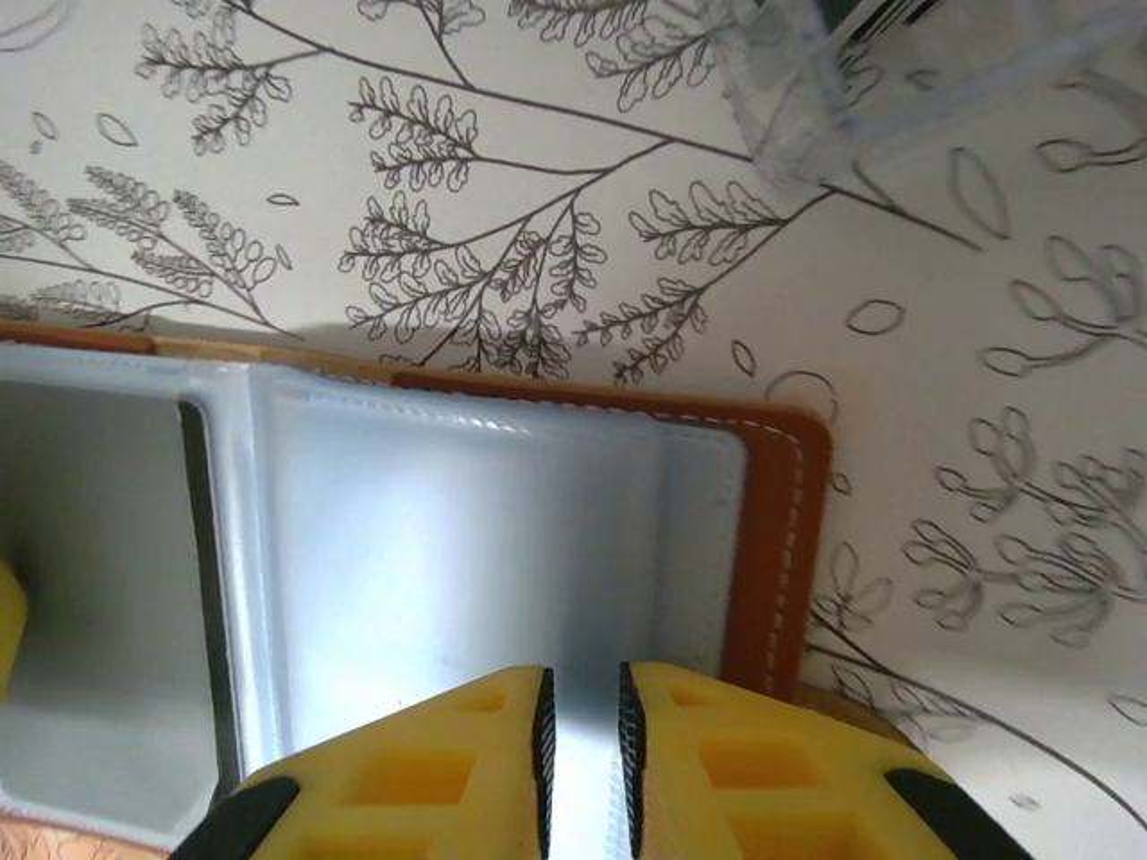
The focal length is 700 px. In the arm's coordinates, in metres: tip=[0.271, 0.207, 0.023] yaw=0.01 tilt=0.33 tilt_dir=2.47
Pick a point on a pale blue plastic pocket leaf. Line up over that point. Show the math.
Pale blue plastic pocket leaf: at (484, 538)
Spot straight below the gripper: (598, 670)
Error right in the picture: about -0.015 m
Error up in the picture: about 0.020 m
Picture right, in the arm's axes = (cos(yaw), sin(yaw)) = (cos(0.01), sin(0.01)) = (1.000, 0.010)
Picture up, in the arm's axes = (-sin(yaw), cos(yaw)) = (-0.010, 1.000)
Move = error right * picture right + error up * picture up = -0.015 * (1.000, 0.010) + 0.020 * (-0.010, 1.000) = (-0.015, 0.020) m
Target = tip + move = (0.271, 0.207) + (-0.015, 0.020) = (0.256, 0.227) m
Length of the move = sqrt((-0.015)^2 + 0.020^2) = 0.025 m
Lined up to begin with (within 0.02 m)? 0.025 >= 0.02, so no
